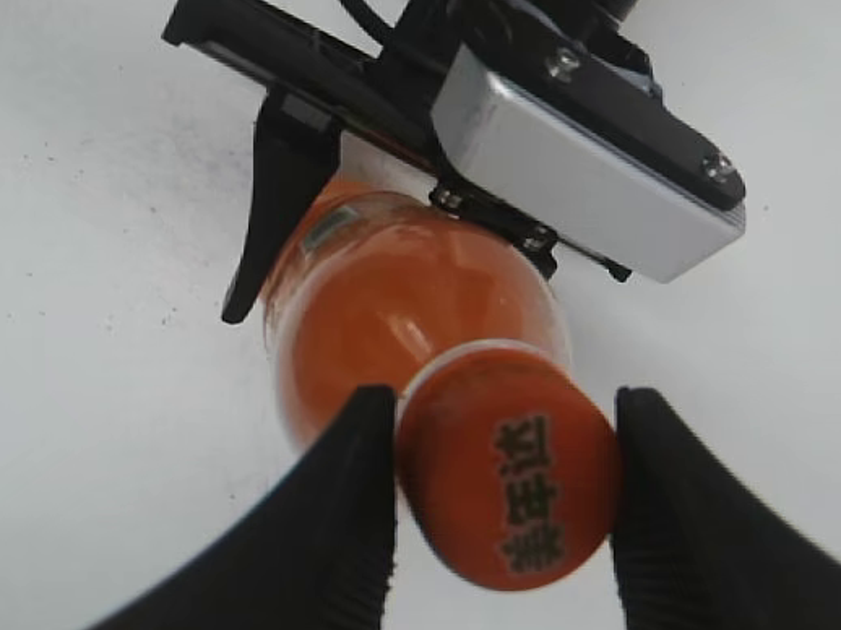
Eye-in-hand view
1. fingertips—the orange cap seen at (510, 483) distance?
0.018 meters
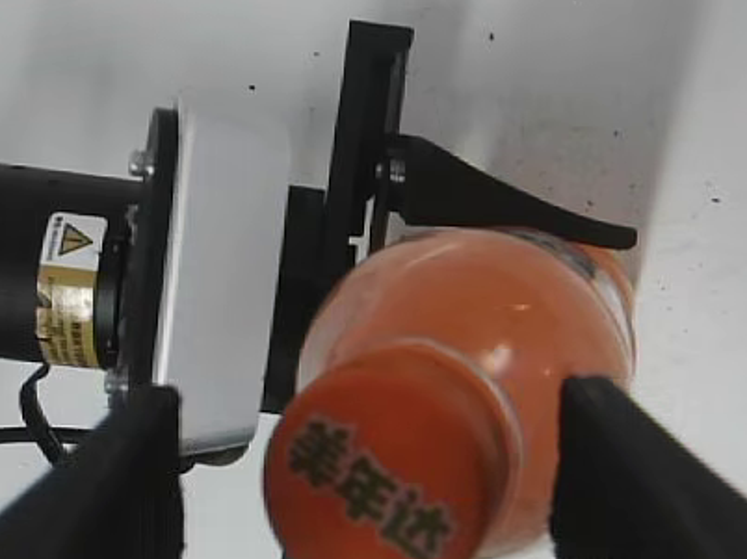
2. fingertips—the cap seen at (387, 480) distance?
0.017 meters
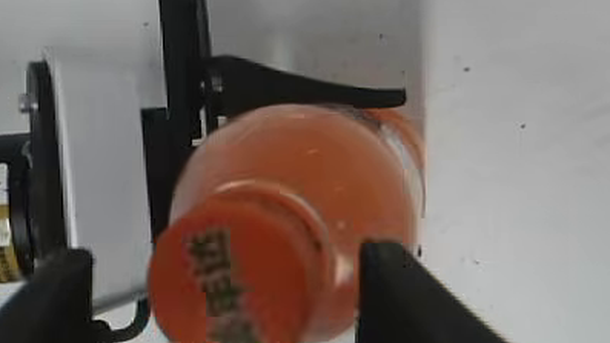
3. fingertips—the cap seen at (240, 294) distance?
0.002 meters
